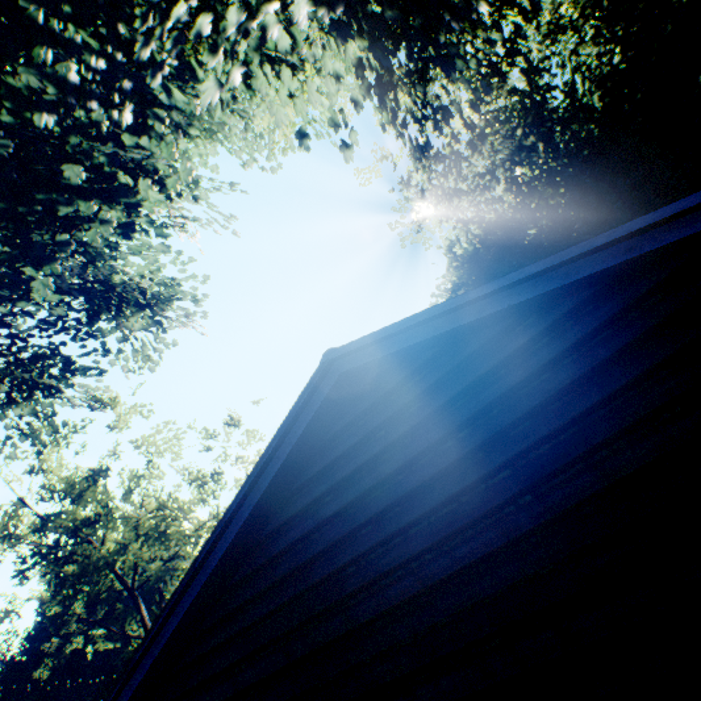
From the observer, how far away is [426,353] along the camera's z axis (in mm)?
4025

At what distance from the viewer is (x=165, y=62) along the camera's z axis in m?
5.29

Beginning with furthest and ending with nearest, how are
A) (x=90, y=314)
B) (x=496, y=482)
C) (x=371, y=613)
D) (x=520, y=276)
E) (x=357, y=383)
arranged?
1. (x=90, y=314)
2. (x=357, y=383)
3. (x=371, y=613)
4. (x=496, y=482)
5. (x=520, y=276)

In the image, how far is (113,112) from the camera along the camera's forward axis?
9.32 meters

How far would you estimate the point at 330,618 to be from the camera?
13.1 feet

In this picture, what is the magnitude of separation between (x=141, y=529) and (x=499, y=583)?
67.7 feet

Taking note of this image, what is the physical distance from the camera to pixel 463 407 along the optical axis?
3.65 meters

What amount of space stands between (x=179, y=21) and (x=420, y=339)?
536cm

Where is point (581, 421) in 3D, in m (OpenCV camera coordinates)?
(1.68, 0.51, 3.04)

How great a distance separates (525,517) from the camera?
3136 mm

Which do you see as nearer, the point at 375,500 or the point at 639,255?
the point at 639,255

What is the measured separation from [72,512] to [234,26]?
2221cm

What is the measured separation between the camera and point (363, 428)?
429 centimetres

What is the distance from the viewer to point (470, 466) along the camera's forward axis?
3.49 meters

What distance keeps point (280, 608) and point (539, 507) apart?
112 inches

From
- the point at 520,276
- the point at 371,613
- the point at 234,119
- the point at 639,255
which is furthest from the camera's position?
the point at 234,119

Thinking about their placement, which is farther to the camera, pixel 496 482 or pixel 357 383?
pixel 357 383

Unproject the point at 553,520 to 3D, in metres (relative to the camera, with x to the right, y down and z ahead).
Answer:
(1.44, 1.20, 3.02)

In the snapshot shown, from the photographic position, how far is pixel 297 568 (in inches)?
172

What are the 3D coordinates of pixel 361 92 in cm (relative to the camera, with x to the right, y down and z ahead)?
(22, -496, 783)

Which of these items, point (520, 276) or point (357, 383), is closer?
point (520, 276)

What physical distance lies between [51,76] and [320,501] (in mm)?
12734

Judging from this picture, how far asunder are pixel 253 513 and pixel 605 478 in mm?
3152
